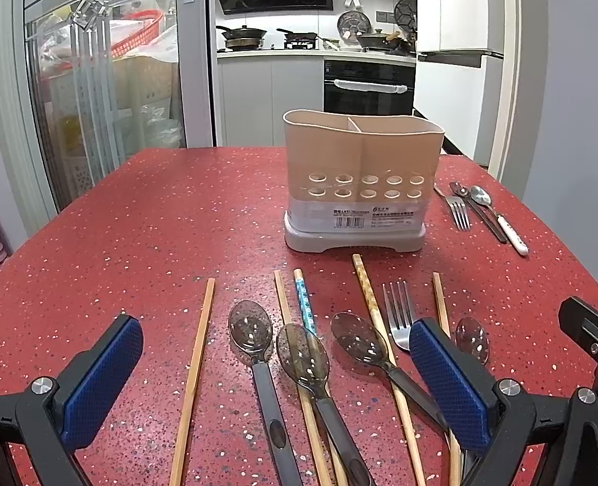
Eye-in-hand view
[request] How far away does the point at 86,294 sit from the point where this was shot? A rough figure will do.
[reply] about 26 centimetres
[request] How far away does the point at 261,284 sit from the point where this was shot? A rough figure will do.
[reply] about 29 centimetres
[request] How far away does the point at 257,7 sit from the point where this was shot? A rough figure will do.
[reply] about 196 centimetres
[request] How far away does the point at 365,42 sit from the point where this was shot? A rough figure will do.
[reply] about 178 centimetres
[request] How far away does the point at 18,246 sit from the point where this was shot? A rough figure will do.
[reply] about 94 centimetres
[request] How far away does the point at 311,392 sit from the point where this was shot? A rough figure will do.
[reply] about 19 centimetres
